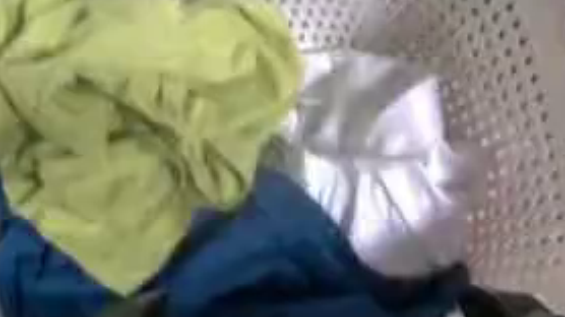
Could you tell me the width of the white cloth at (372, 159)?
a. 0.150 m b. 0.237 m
a
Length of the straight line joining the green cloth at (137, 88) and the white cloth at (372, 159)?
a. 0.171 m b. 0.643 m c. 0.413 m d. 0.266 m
a
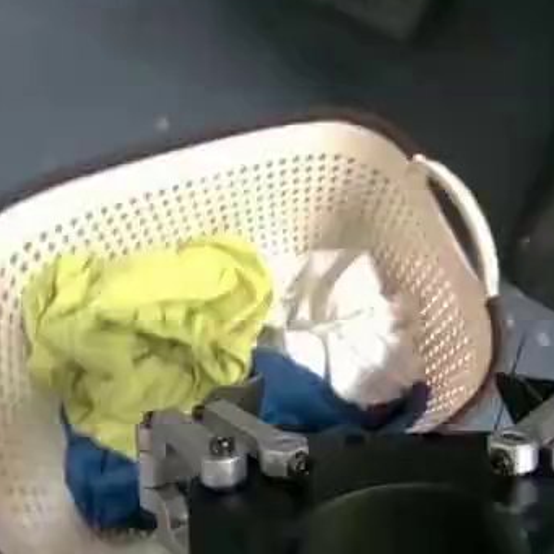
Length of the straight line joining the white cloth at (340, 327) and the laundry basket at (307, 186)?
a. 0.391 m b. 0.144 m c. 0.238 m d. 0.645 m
b
